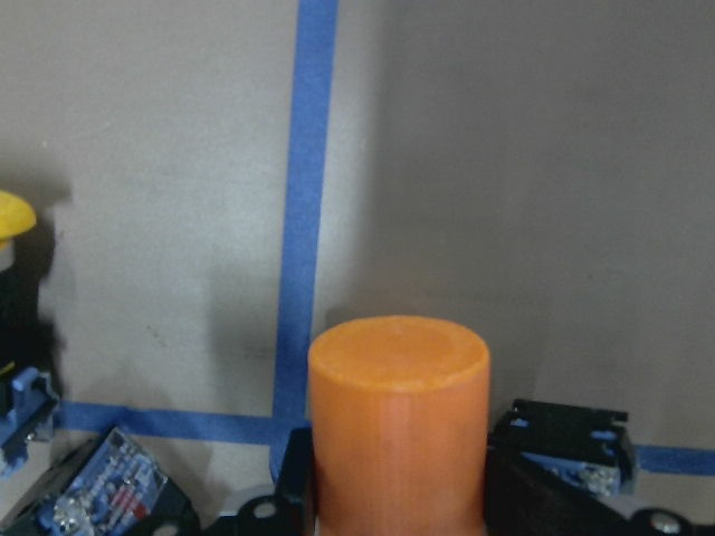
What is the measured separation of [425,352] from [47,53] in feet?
0.405

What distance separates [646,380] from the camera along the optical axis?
166 mm

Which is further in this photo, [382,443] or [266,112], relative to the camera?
[266,112]

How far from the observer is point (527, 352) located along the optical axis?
6.34 inches

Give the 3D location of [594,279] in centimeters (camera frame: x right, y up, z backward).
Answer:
(7.1, -0.3, -15.6)

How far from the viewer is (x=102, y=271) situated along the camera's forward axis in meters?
0.149

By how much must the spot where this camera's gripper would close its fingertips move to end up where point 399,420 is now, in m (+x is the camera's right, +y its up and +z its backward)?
(-0.004, 0.025, 0.050)

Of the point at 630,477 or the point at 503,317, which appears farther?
the point at 503,317

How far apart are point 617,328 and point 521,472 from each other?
0.216 ft

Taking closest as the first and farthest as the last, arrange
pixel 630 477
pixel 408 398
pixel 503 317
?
pixel 408 398, pixel 630 477, pixel 503 317

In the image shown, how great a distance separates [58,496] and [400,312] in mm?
102

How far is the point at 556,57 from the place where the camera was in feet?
0.457

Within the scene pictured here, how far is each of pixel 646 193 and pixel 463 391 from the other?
0.280ft

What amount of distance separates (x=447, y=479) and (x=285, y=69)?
10.9 centimetres

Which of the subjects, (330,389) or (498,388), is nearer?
(330,389)

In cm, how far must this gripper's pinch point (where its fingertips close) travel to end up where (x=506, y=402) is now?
3.8

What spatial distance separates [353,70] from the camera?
138 millimetres

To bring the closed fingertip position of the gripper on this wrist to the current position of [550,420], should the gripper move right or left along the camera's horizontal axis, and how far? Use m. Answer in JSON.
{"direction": "right", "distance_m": 0.042}

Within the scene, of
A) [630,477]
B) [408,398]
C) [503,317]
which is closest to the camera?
[408,398]

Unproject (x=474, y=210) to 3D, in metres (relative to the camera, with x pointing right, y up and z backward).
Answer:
(0.033, 0.017, -0.149)

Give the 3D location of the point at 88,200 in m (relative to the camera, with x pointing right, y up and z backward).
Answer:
(-0.075, 0.019, -0.143)

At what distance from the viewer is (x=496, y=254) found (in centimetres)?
15.3

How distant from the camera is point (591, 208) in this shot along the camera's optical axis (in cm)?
15.0

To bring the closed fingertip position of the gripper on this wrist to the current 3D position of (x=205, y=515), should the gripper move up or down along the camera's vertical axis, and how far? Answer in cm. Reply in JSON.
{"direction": "down", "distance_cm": 2.4}

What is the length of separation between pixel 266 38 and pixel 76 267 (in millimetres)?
83

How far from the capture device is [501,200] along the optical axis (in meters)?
0.149

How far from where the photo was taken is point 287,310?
0.154m
